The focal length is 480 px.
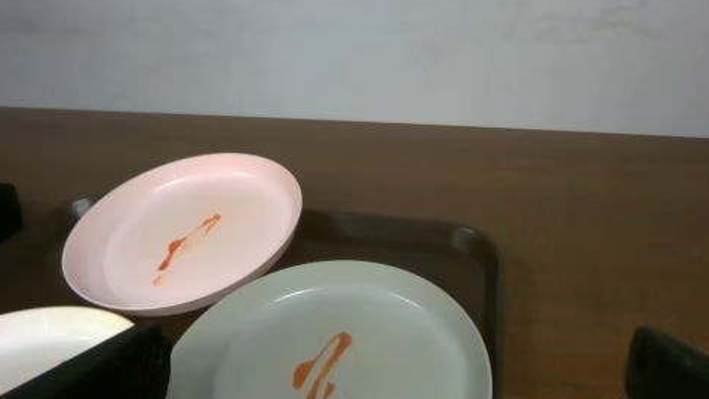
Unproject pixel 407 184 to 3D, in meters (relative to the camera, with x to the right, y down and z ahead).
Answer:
(0.055, -0.016, 0.496)

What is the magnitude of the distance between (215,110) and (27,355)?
0.438 metres

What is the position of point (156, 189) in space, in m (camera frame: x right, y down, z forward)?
(-0.182, -0.010, 0.460)

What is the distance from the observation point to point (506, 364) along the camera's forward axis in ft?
0.974

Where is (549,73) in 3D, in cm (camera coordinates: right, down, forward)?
(23.3, -15.0, 54.8)

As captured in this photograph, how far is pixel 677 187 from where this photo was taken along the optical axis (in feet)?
1.482

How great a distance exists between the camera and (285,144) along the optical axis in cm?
60.1

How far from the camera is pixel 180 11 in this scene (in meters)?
0.636

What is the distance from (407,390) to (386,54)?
423 mm

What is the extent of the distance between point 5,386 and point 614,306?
1.305 feet

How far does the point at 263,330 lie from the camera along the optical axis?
1.077 ft

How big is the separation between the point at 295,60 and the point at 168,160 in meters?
0.202

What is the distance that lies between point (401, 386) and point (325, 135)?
385 mm

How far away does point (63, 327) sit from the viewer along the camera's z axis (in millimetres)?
332

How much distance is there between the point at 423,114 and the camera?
62.1 cm

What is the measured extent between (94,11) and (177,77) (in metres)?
0.138

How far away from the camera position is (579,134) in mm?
569

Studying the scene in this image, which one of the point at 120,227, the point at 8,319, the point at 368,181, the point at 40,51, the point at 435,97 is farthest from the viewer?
the point at 40,51

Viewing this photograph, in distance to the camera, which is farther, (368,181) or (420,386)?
(368,181)

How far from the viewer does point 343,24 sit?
1.920 ft

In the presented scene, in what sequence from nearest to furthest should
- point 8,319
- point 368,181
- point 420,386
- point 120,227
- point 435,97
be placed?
point 420,386 → point 8,319 → point 120,227 → point 368,181 → point 435,97

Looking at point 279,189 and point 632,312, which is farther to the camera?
point 279,189

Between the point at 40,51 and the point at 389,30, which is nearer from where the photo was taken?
the point at 389,30
